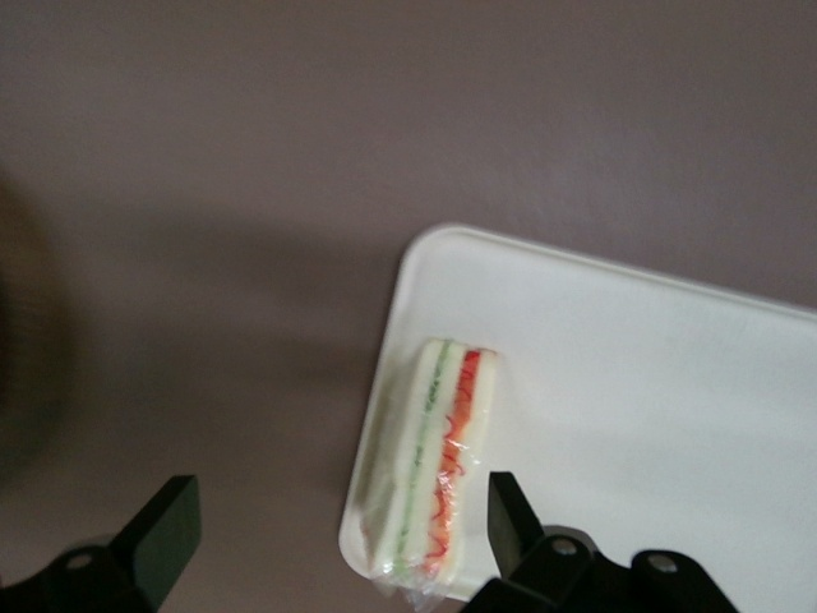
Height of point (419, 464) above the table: 5 cm.
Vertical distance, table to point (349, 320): 0 cm.
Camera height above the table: 33 cm.
